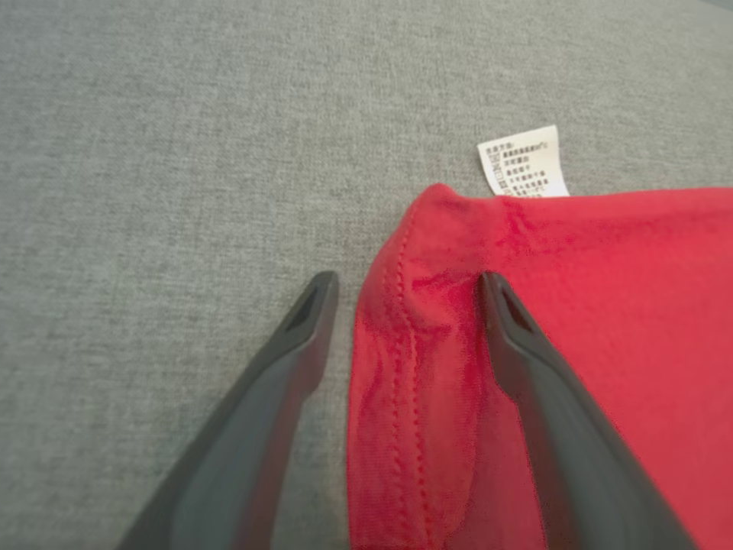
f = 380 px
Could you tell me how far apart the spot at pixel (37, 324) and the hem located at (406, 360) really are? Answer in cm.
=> 8.7 centimeters
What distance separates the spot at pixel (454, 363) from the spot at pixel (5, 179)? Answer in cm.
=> 12.8 centimeters
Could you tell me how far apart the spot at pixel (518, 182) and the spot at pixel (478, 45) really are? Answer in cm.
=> 6.4 centimeters
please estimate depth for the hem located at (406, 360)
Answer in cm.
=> 9.4 centimeters
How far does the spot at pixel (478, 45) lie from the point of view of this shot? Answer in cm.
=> 13.9 centimeters
